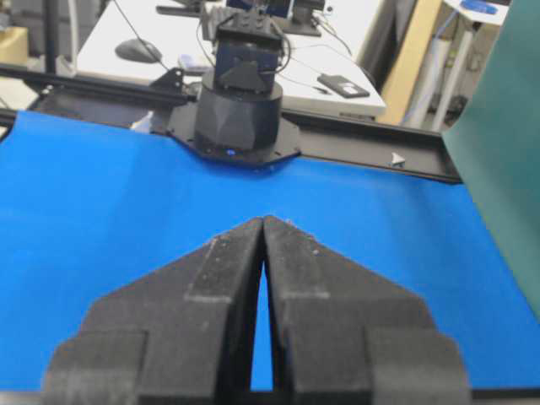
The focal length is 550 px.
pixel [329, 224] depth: 70 cm.
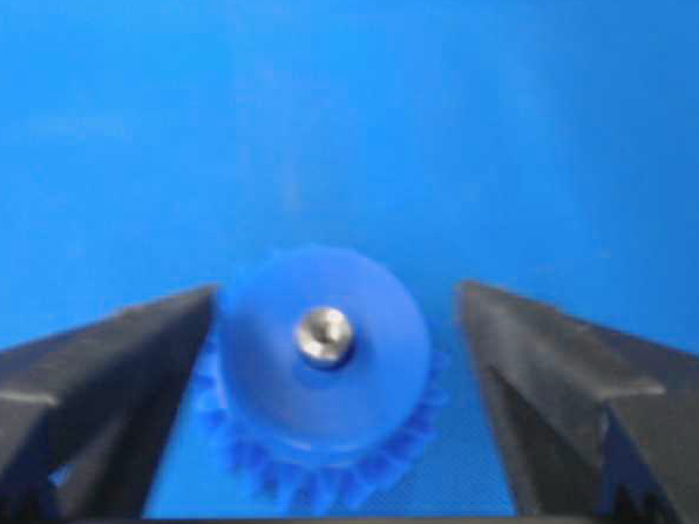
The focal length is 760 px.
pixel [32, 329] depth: 21 cm.
